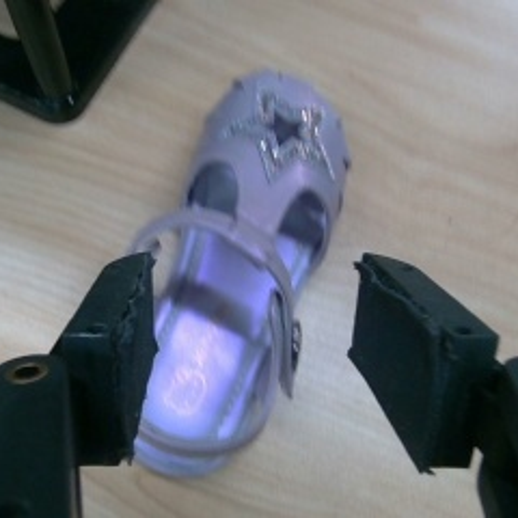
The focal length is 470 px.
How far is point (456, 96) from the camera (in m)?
0.257
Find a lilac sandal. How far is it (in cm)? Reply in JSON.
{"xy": [251, 223], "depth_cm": 16.5}
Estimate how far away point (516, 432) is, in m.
0.062
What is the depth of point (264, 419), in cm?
17.7
